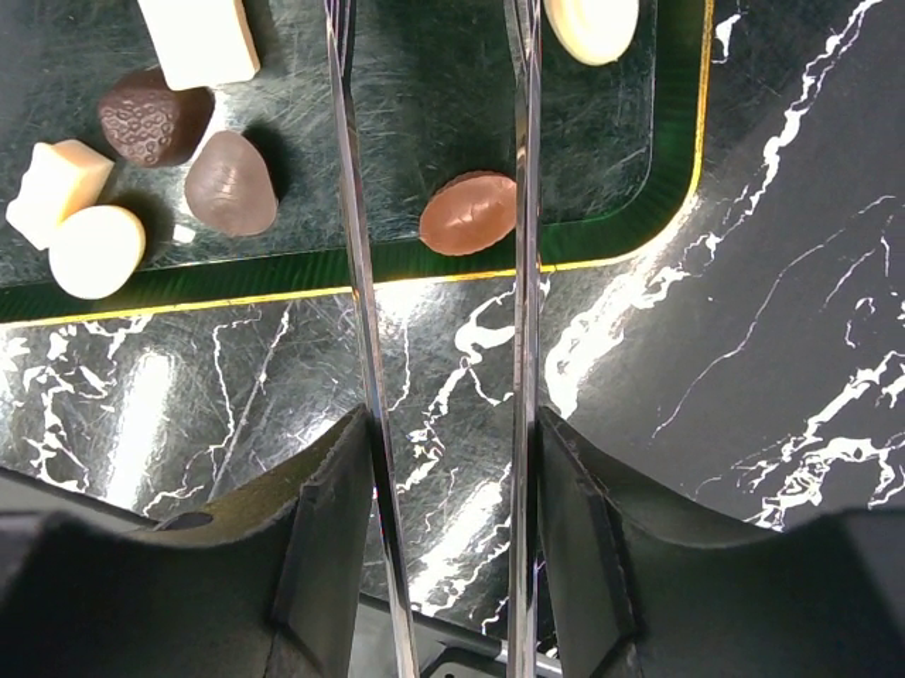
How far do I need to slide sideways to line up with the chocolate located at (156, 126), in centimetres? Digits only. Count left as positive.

10

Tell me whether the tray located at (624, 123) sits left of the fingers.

Nope.

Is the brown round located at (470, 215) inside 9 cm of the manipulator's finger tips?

Yep.

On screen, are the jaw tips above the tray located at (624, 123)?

Nope.

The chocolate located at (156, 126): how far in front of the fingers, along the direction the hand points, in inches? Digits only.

3

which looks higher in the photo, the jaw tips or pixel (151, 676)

The jaw tips.

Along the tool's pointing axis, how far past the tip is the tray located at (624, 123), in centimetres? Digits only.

10

